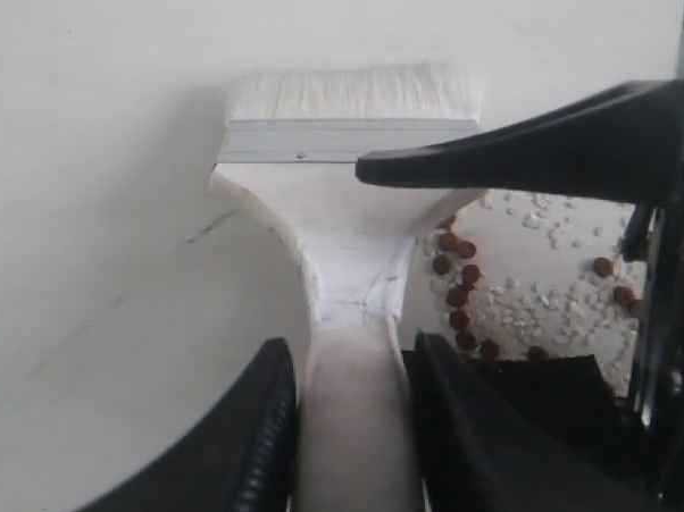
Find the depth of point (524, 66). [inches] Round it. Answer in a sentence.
It's about 9 inches away.
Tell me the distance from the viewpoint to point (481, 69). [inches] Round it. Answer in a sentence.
That's 9 inches.
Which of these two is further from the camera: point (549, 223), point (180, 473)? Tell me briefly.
Probably point (549, 223).
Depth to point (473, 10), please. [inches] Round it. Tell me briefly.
Roughly 10 inches from the viewpoint.
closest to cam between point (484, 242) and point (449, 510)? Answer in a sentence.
Point (449, 510) is nearer the lens.
